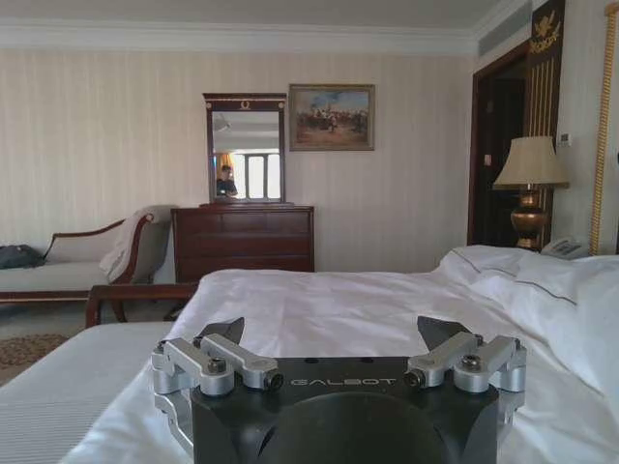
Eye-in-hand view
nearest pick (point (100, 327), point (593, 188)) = point (100, 327)
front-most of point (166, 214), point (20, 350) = point (20, 350)
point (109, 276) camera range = 9.4 feet
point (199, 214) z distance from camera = 10.1 feet
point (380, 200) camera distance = 12.0 feet
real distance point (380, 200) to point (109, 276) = 7.9 feet
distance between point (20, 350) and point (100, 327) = 4.5 feet
